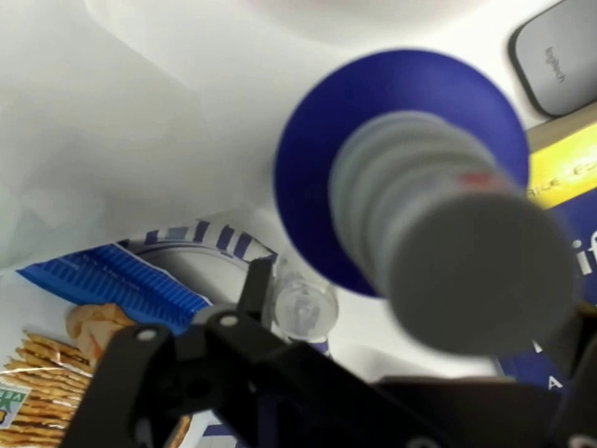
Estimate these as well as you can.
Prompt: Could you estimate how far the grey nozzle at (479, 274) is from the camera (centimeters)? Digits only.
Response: 4.2

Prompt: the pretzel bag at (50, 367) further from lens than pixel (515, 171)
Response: yes

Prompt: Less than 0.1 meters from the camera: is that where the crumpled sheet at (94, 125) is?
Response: no

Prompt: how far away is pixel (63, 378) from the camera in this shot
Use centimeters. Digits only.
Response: 18.5

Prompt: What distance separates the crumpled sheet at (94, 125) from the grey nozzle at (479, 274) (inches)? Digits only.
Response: 6.7

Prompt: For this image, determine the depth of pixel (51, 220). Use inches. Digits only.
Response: 6.9

